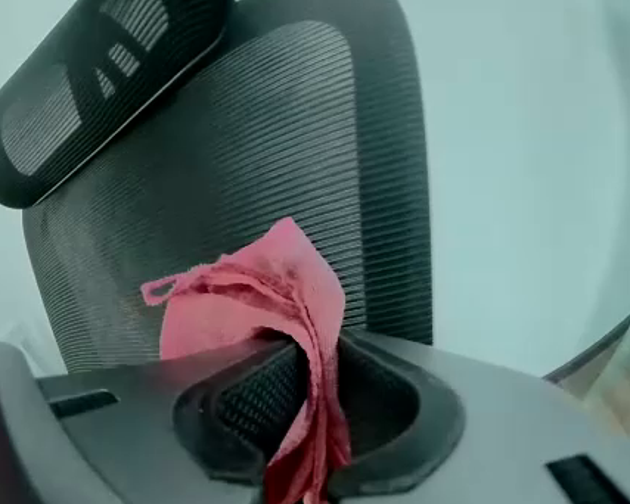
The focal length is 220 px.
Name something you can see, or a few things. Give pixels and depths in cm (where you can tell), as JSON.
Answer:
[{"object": "ribbed backrest", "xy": [241, 143], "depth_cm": 13.5}, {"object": "pink-red cloth", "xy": [261, 296], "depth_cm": 11.1}, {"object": "headrest", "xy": [99, 40]}]

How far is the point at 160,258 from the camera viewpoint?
168 mm

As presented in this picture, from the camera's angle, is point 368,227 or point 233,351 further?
point 368,227

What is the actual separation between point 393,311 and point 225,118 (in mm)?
169

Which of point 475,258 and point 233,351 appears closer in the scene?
point 233,351

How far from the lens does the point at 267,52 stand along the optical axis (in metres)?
0.114

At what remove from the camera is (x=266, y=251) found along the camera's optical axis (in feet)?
0.360

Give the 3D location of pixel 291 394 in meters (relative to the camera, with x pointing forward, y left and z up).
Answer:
(0.096, 0.011, -0.066)

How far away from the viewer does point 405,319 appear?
131 mm

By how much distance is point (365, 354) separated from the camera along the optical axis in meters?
0.084

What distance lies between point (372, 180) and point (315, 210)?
0.040 meters

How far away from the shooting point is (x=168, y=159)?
14.7 centimetres

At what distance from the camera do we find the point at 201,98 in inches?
5.10

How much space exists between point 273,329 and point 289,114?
0.125 metres

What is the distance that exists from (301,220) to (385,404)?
0.353 feet

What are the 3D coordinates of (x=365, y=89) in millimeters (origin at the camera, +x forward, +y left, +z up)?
(109, -29, 97)

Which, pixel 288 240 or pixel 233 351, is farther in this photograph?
pixel 288 240

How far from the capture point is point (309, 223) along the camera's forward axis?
0.139 metres
